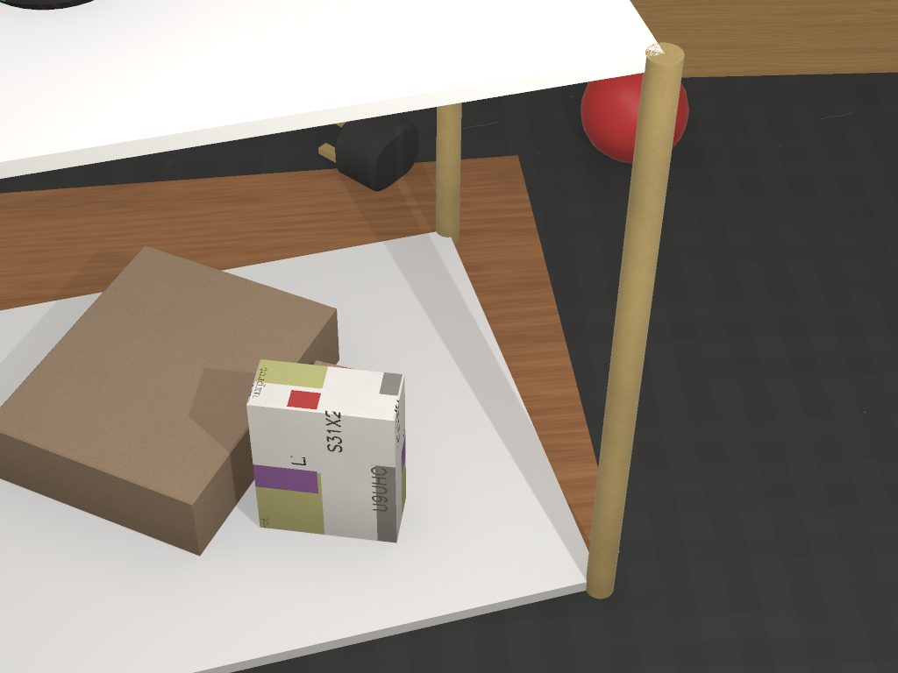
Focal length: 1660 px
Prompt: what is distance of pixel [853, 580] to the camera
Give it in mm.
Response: 738mm.

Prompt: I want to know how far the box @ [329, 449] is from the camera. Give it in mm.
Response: 702mm.

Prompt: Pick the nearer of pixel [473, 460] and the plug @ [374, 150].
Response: Pixel [473, 460].

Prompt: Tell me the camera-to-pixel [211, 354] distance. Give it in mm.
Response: 773mm.

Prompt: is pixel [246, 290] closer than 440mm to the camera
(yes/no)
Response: No.

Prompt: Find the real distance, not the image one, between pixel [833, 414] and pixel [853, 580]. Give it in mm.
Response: 101mm.

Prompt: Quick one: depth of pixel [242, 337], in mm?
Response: 781mm.

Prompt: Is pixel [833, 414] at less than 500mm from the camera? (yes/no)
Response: No.

